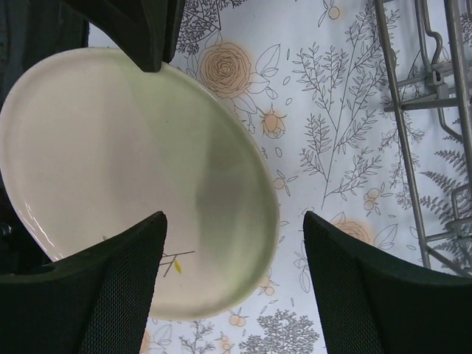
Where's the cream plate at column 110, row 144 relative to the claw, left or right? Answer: Left
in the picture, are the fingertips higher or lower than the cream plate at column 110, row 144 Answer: Lower
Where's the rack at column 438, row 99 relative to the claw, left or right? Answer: Right
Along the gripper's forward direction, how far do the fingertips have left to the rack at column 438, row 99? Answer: About 0.103 metres
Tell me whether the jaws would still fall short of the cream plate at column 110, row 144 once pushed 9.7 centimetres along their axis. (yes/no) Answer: No
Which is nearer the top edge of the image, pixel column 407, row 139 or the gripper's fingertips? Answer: Pixel column 407, row 139
